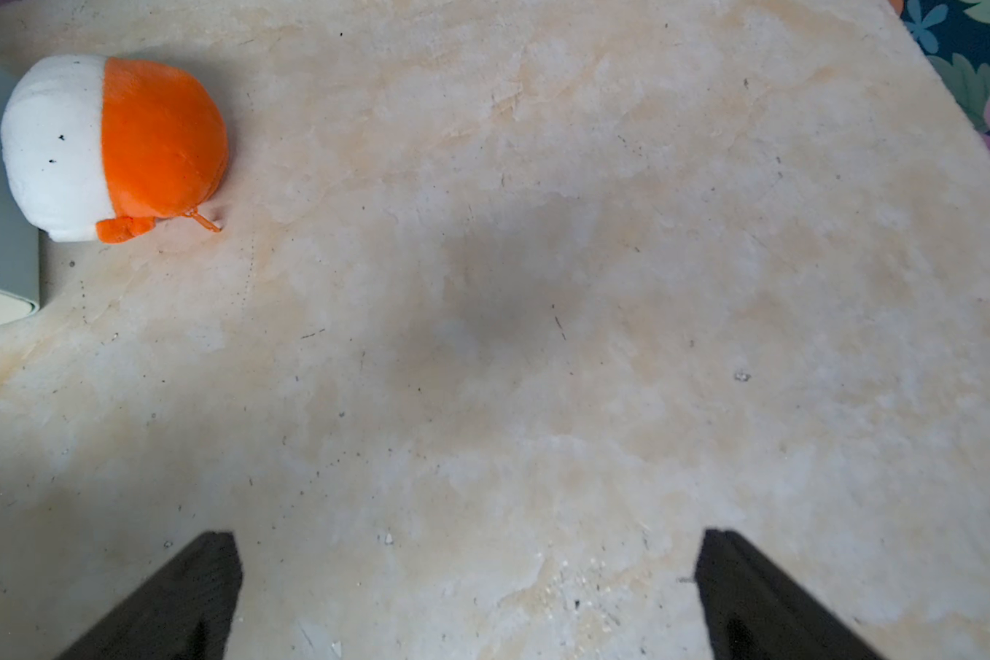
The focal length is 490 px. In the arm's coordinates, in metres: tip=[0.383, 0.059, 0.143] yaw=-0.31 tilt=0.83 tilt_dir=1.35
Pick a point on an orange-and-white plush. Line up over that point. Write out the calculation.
Orange-and-white plush: pixel (113, 133)
Where the gripper would land: (472, 521)
Offset right in the picture ≈ -0.161 m
Offset up in the picture ≈ 0.152 m
Picture right, in the arm's axes = (cos(yaw), sin(yaw)) = (cos(-0.31), sin(-0.31)) = (0.952, -0.305)
Picture up, in the arm's axes = (-sin(yaw), cos(yaw)) = (0.305, 0.952)
Move = offset right × picture right + offset up × picture up = -0.161 × (0.952, -0.305) + 0.152 × (0.305, 0.952) = (-0.107, 0.194) m
Target = tip + move = (0.383, 0.059) + (-0.107, 0.194) = (0.276, 0.253) m
Distance to move = √((-0.107)² + 0.194²) = 0.222 m
Lined up already (within 0.02 m)? 0.222 ≥ 0.02, so no
